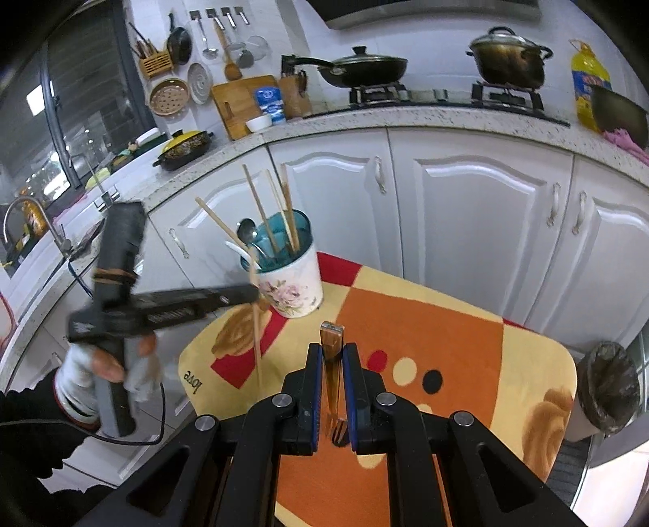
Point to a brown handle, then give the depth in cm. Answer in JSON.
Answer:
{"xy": [333, 344], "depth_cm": 11.1}

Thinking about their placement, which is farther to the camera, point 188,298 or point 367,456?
point 367,456

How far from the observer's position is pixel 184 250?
64.6 centimetres

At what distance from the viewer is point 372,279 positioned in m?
0.443

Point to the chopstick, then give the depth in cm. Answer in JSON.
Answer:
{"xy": [256, 337], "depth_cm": 39.6}

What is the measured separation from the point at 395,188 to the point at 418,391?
0.520m

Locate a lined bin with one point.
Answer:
[607, 384]

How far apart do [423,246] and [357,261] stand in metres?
0.287

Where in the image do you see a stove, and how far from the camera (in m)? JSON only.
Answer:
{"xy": [380, 96], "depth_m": 0.659}

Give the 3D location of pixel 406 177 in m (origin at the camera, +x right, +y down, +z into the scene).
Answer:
(0.201, -0.279, 0.565)

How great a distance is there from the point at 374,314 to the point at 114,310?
1.117 feet

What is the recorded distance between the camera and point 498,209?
0.461 meters

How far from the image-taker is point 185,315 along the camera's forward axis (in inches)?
6.05

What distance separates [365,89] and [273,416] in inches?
35.58

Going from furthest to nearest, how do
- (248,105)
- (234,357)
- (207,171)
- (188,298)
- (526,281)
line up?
(248,105), (207,171), (526,281), (234,357), (188,298)

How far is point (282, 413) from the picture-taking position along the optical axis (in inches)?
2.80

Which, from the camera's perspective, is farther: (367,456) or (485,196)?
(485,196)

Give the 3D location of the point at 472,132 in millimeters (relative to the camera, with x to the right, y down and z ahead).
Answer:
(303, -324, 379)

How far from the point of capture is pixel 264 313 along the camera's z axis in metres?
0.446

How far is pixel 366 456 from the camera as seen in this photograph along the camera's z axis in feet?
0.763

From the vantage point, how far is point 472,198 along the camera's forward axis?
1.604 feet
